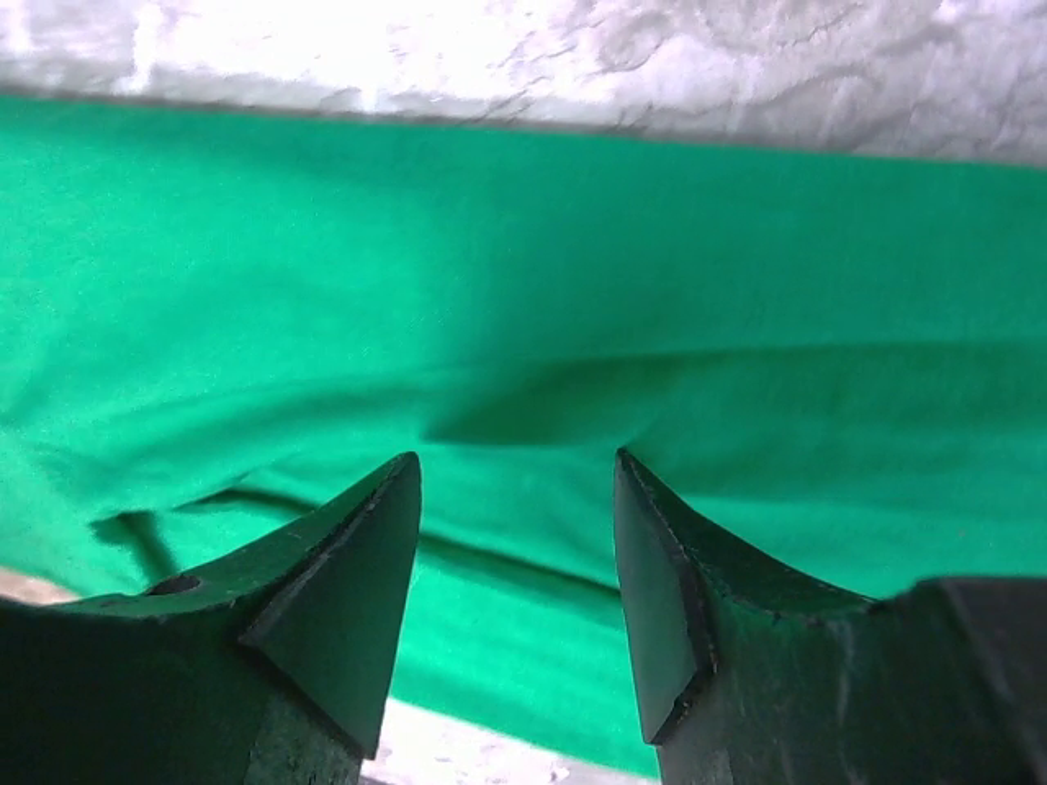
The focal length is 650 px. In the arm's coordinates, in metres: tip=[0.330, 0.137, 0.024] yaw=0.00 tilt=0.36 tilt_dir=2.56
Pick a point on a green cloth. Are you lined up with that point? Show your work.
Green cloth: at (252, 306)
Going straight down, the gripper lands at: (522, 450)
Error right in the image ≈ -0.065 m
Error up in the image ≈ 0.029 m
Image right, in the arm's axes = (cos(yaw), sin(yaw)) = (cos(0.00), sin(0.00)) = (1.000, 0.000)
Image up, in the arm's axes = (-sin(yaw), cos(yaw)) = (0.000, 1.000)
Move = error right × image right + error up × image up = -0.065 × (1.000, 0.000) + 0.029 × (0.000, 1.000) = (-0.065, 0.029) m
Goal = tip + move = (0.330, 0.137) + (-0.065, 0.029) = (0.265, 0.166) m
Distance to move = √((-0.065)² + 0.029²) = 0.071 m
Lined up (within 0.02 m)? 0.071 ≥ 0.02, so no
